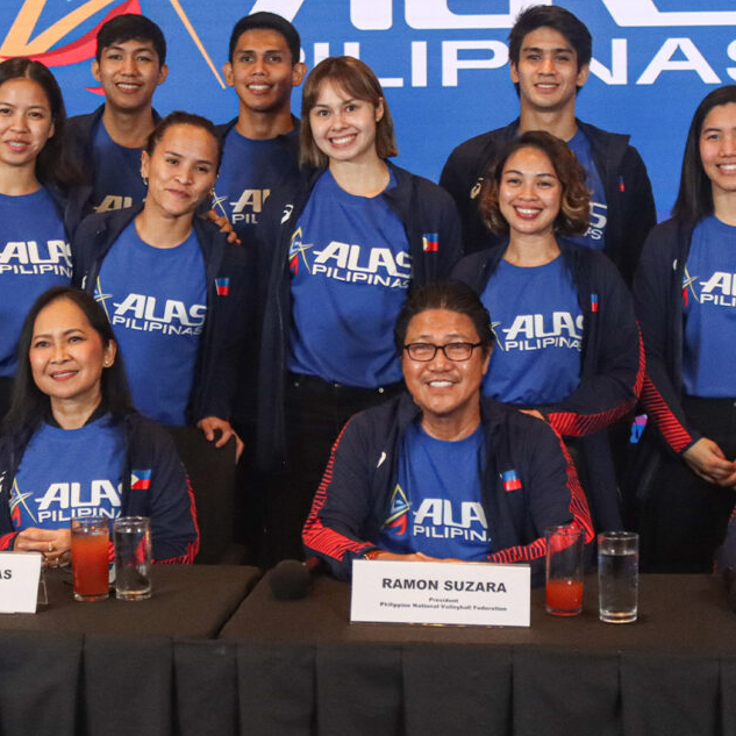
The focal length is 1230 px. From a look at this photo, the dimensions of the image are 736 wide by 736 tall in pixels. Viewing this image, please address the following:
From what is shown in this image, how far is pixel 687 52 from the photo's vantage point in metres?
4.12

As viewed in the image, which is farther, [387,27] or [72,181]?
[387,27]

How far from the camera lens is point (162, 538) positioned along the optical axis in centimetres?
240

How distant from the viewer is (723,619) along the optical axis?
185 centimetres

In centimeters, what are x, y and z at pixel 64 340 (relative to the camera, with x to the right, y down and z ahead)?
(-60, -6, 242)

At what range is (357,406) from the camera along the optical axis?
9.76ft

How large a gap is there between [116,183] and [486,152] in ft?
3.45

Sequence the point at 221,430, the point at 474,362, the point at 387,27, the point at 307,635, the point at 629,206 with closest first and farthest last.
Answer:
1. the point at 307,635
2. the point at 474,362
3. the point at 221,430
4. the point at 629,206
5. the point at 387,27

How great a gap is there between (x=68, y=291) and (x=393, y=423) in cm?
72

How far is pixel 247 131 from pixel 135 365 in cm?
92

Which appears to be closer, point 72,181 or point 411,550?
point 411,550

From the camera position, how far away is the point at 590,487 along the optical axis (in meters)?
2.90

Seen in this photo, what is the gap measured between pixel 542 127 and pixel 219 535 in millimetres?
1427

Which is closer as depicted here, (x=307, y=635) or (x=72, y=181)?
(x=307, y=635)

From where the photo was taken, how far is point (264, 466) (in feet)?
10.2

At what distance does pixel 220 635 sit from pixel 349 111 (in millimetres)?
1548

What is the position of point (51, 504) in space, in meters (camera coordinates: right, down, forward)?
(-0.61, 0.26, 2.38)

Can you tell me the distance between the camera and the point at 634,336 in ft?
9.25

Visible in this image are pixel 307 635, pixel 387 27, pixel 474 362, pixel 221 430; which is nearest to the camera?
pixel 307 635

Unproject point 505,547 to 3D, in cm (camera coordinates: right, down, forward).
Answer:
(25, 33, 227)

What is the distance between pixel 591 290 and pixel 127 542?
1.29 meters

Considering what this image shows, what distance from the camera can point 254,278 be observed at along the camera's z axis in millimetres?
3144

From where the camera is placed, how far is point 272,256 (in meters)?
3.13
